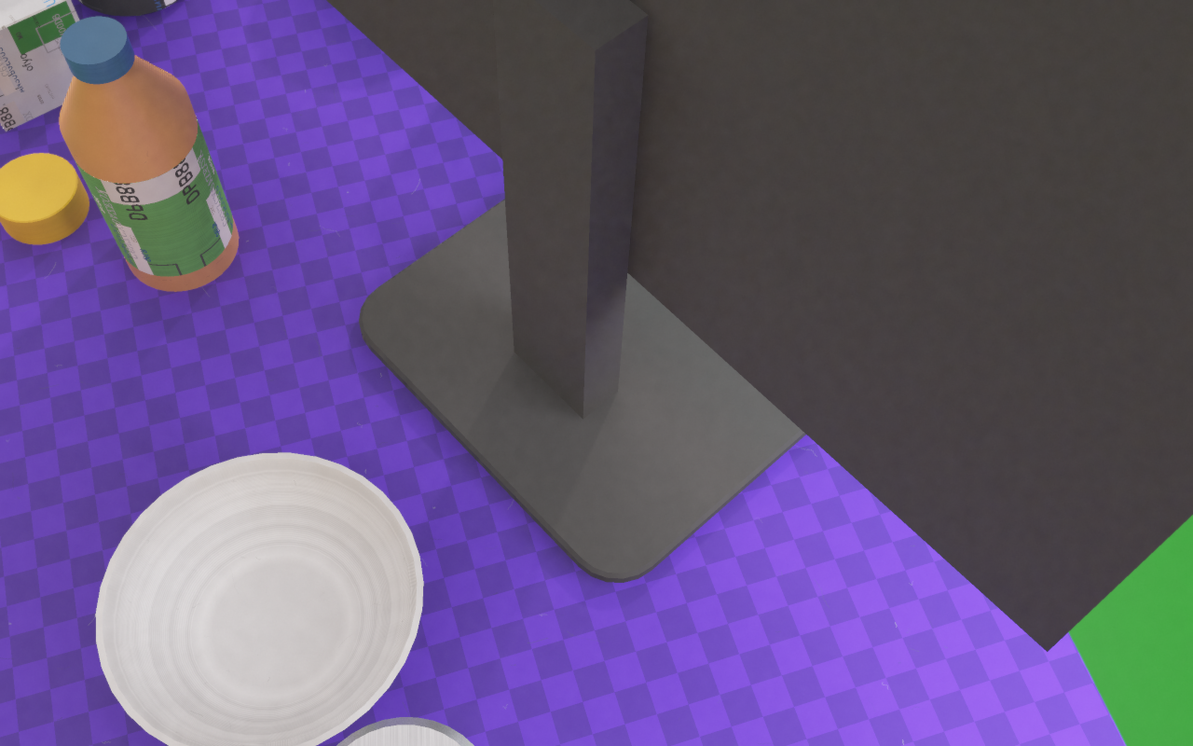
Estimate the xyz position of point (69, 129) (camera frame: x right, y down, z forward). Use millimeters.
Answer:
(-254, -117, 622)

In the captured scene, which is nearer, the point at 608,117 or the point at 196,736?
the point at 608,117

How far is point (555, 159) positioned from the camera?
20.24 inches

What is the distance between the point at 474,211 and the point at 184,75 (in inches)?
8.27

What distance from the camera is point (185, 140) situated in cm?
63.8

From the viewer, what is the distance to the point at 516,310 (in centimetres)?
65.2

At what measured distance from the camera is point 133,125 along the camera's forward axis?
2.017 feet

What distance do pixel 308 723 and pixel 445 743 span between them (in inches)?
4.79

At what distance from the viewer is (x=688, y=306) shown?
0.563 metres

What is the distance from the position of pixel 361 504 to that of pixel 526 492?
3.26 inches

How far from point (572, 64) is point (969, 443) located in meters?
0.195

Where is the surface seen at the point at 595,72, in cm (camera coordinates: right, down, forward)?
(0.0, -10.5, 44.9)

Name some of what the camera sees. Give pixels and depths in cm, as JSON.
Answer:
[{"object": "bowl", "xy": [259, 604], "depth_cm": 62.6}, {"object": "cylinder", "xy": [41, 199], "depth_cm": 72.1}]

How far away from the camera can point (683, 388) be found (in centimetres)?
68.5

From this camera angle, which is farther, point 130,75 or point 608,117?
point 130,75

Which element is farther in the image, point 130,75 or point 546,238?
point 130,75

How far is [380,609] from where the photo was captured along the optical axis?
61.8 centimetres

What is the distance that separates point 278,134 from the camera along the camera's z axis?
2.547 feet
